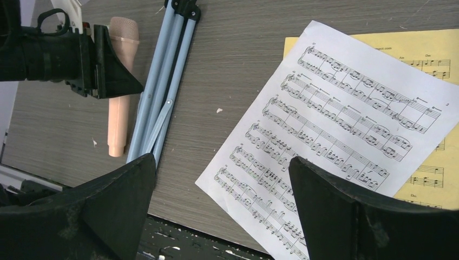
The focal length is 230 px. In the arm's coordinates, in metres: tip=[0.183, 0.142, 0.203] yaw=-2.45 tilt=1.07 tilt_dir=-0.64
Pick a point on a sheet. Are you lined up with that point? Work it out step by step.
Sheet: pixel (348, 110)
Going straight down, the gripper lands at: (278, 165)
Gap right in the image ≈ 0.092 m
Gap up in the image ≈ 0.069 m
Image right, in the arm's axes = (cos(yaw), sin(yaw)) = (cos(-2.45), sin(-2.45)) = (-0.770, -0.638)
Image up, in the arm's axes = (-sin(yaw), cos(yaw)) = (0.638, -0.770)
Move = gap right × image right + gap up × image up = 0.092 × (-0.770, -0.638) + 0.069 × (0.638, -0.770) = (-0.027, -0.112) m
New position = tip + move = (0.183, 0.142) + (-0.027, -0.112) = (0.156, 0.030) m
Distance to move = √((-0.027)² + (-0.112)²) = 0.115 m
Lined up (within 0.02 m)? 0.115 ≥ 0.02, so no
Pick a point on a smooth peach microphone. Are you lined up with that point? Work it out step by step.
Smooth peach microphone: pixel (123, 28)
Going straight down, the gripper lands at: (278, 165)
Gap right in the image ≈ -0.214 m
Gap up in the image ≈ 0.210 m
Image right, in the arm's axes = (cos(yaw), sin(yaw)) = (cos(-2.45), sin(-2.45)) = (-0.770, -0.638)
Image up, in the arm's axes = (-sin(yaw), cos(yaw)) = (0.638, -0.770)
Move = gap right × image right + gap up × image up = -0.214 × (-0.770, -0.638) + 0.210 × (0.638, -0.770) = (0.299, -0.025) m
New position = tip + move = (0.183, 0.142) + (0.299, -0.025) = (0.482, 0.117) m
Distance to move = √(0.299² + (-0.025)²) = 0.300 m
Lined up (within 0.02 m)? 0.300 ≥ 0.02, so no
